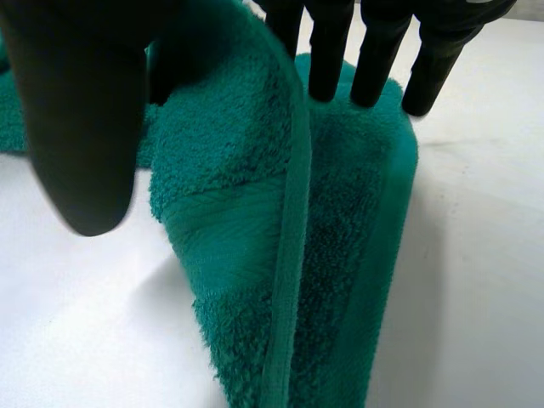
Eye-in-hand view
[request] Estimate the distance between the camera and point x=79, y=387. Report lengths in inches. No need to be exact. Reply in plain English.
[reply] The camera depth at point x=79, y=387 is 5 inches.
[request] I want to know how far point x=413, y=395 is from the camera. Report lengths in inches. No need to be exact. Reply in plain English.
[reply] From the lens, point x=413, y=395 is about 4 inches away.
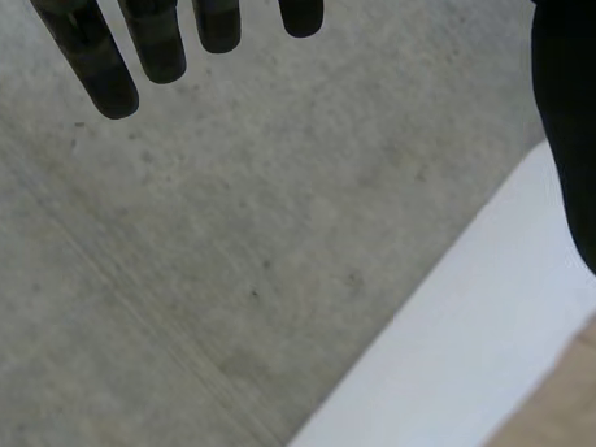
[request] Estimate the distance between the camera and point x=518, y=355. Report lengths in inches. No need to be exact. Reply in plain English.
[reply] The camera depth at point x=518, y=355 is 15 inches.
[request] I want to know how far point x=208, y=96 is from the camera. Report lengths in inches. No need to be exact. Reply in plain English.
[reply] From the lens, point x=208, y=96 is about 26 inches away.
